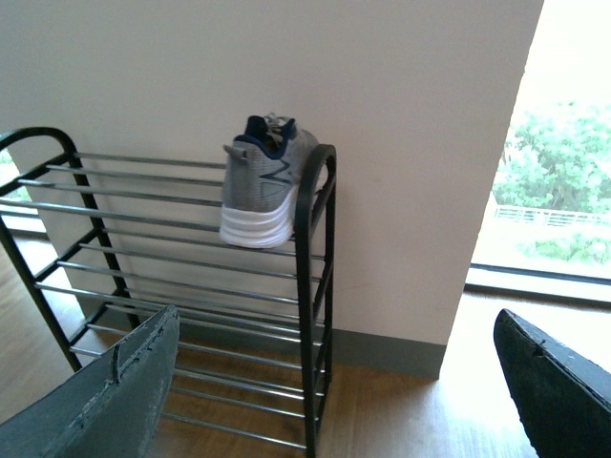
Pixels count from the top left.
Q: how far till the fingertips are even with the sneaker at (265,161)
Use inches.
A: About 11.8 inches
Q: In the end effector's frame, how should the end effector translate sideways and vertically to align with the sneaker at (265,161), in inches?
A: Left: 2.0 inches and down: 2.4 inches
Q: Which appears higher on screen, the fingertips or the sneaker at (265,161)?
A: The sneaker at (265,161)
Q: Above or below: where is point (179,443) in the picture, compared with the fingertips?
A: Below
